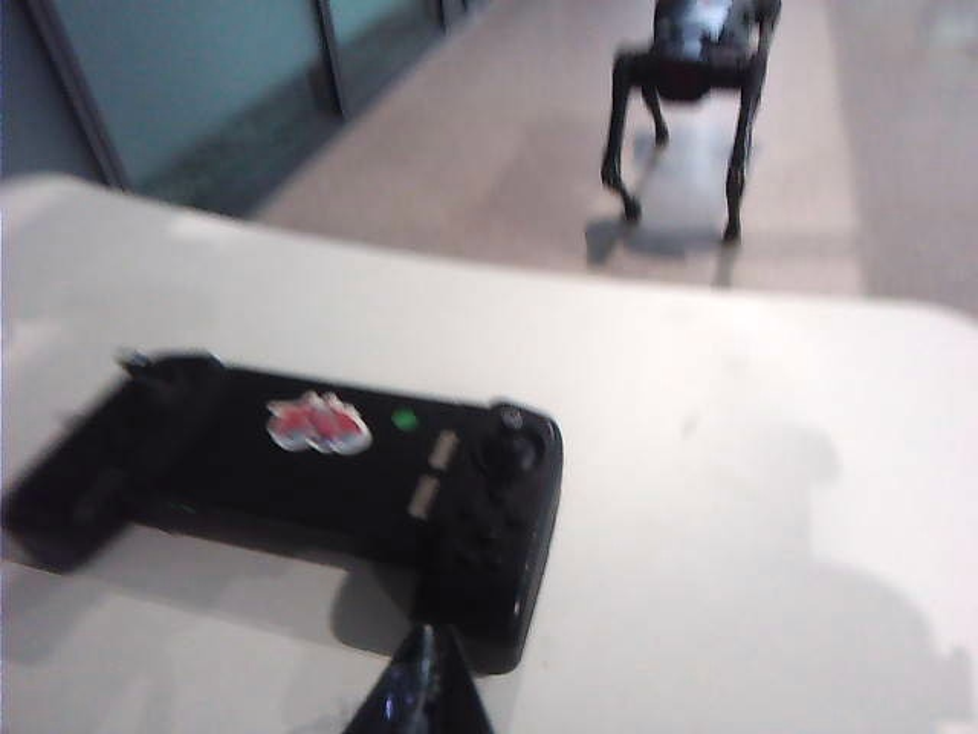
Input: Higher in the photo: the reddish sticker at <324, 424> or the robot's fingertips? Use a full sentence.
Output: In the photo, the reddish sticker at <324, 424> appears higher than the robot's fingertips.
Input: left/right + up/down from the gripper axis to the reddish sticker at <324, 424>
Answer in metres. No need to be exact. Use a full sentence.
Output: The sideways and vertical offset from the gripper's axis to the reddish sticker at <324, 424> is 0.07 m to the left and 0.10 m down.
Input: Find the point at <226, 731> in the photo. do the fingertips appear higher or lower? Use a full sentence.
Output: The fingertips are higher in the photo.
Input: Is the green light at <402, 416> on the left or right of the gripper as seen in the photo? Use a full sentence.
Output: The green light at <402, 416> is positioned to the gripper's left.
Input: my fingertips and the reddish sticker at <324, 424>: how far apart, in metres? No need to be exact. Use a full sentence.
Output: The reddish sticker at <324, 424> is located 0.23 m from the end effector's fingertips.
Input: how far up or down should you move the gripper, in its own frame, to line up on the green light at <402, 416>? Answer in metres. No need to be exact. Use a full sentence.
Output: The up/down move of the end effector in its own frame that lines it up with the green light at <402, 416> is 0.10 m down.
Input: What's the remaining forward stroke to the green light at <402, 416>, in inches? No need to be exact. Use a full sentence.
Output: To be level with the green light at <402, 416>, the gripper must still advance 8 in.
